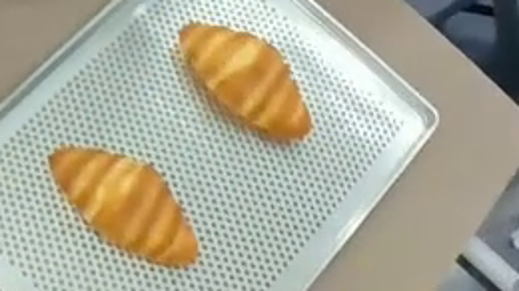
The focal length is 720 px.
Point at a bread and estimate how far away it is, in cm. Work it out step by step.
Position in the image: (122, 198)
Opposite edges: (81, 148), (180, 265)
Size in the image = √((180 - 81)² + (265 - 148)²) = 153 px
Actual size ≈ 12.8 cm
Depth = focal length · actual size / size in the image = 720 · 12.8 / 153 = 60.2 cm
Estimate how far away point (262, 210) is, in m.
0.641
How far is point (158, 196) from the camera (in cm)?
58.9
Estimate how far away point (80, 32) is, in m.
0.649
